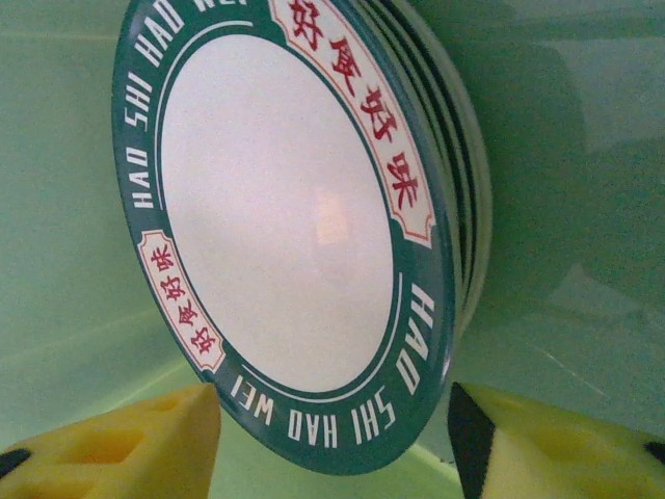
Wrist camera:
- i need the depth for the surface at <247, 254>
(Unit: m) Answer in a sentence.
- The depth is 0.167 meters.
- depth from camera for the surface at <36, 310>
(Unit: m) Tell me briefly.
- About 0.203 meters.
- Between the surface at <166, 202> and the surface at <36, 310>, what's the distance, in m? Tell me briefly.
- ~0.088 meters
